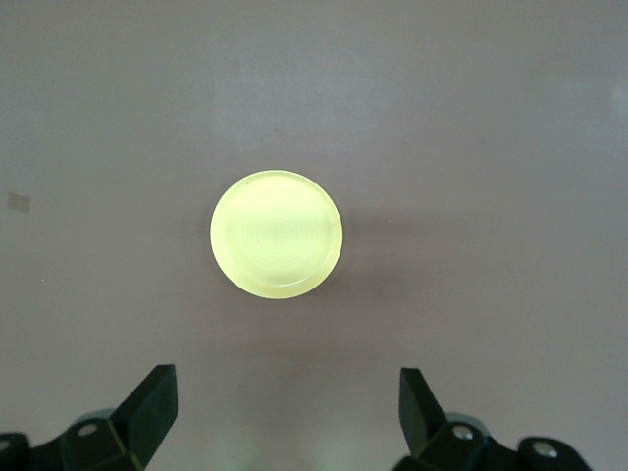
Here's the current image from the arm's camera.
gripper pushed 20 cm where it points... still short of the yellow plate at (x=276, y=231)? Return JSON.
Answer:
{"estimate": true}
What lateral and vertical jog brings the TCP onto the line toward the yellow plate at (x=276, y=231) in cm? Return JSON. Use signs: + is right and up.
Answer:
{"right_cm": -4.4, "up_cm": 2.3}
